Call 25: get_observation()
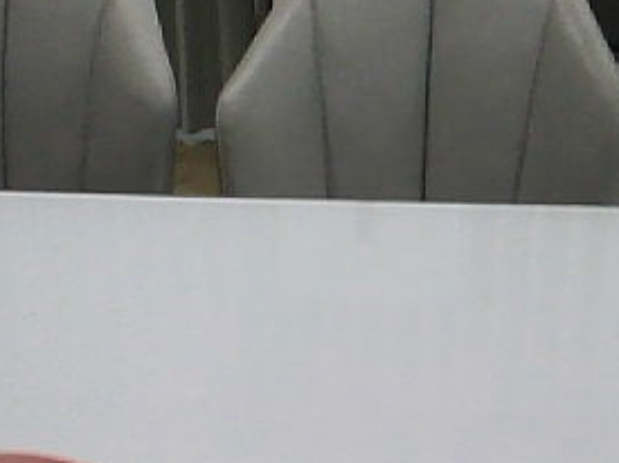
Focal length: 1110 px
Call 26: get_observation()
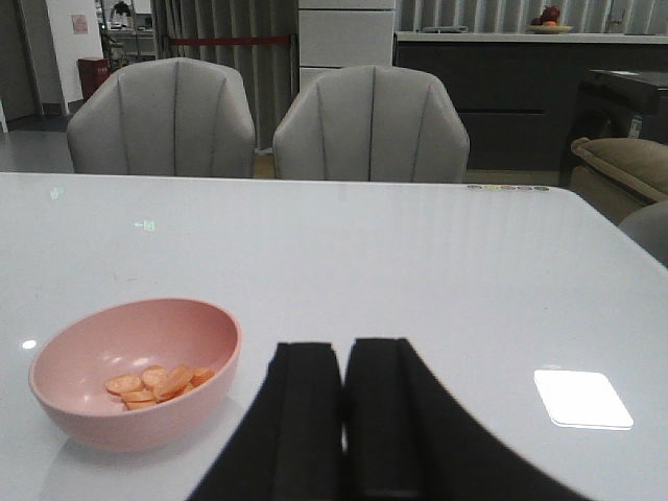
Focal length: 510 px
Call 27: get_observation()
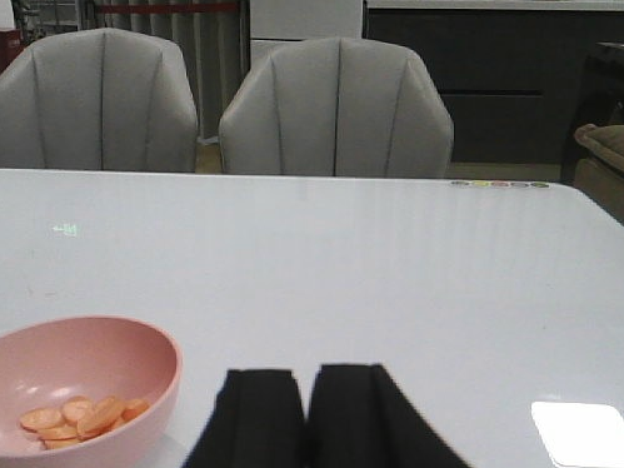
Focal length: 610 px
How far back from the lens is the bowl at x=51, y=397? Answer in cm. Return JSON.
{"estimate_cm": 38.6}
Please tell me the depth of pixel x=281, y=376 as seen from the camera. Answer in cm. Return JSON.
{"estimate_cm": 11.3}
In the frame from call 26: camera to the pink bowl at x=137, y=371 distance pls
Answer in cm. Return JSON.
{"estimate_cm": 39.1}
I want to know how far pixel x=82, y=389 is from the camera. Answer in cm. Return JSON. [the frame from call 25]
{"estimate_cm": 59.1}
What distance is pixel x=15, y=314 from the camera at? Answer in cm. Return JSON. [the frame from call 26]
{"estimate_cm": 49.8}
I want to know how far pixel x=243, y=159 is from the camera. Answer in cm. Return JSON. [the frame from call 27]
{"estimate_cm": 126.1}
